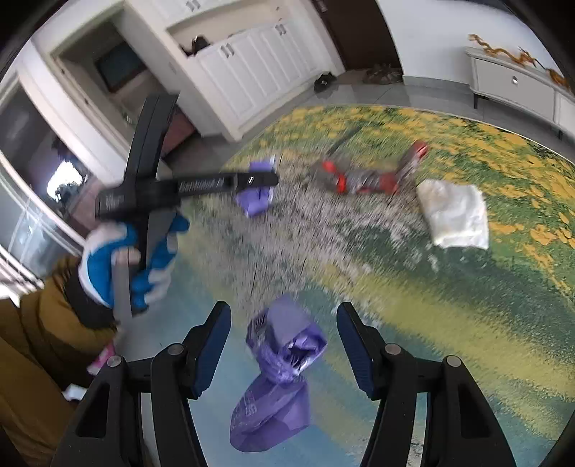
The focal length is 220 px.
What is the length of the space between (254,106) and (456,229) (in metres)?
2.153

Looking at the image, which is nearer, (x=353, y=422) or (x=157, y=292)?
(x=353, y=422)

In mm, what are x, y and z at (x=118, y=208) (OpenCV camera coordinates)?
(-124, -32, 130)

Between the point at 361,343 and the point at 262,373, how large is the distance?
71 millimetres

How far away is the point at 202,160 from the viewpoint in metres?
1.994

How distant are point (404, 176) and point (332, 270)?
0.101 m

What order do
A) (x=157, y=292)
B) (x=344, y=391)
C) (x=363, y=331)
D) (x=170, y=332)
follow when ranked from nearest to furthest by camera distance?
(x=363, y=331) < (x=344, y=391) < (x=157, y=292) < (x=170, y=332)

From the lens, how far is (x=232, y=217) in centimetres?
28.0

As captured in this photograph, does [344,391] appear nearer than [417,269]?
Yes

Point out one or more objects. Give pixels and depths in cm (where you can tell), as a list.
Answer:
- white packet (454, 213): 13.3 cm
- clear bag (363, 176)

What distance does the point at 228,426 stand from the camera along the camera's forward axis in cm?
13.1

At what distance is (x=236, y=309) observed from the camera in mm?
194

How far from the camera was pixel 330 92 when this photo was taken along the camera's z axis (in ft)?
5.535

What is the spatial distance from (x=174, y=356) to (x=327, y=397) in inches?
4.09

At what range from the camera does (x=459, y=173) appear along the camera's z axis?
16.1 cm

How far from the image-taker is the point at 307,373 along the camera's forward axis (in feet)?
0.445

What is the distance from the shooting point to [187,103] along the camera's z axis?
174.2 centimetres

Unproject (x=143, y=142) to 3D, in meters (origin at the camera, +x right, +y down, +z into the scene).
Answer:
(-0.115, -0.088, 0.138)
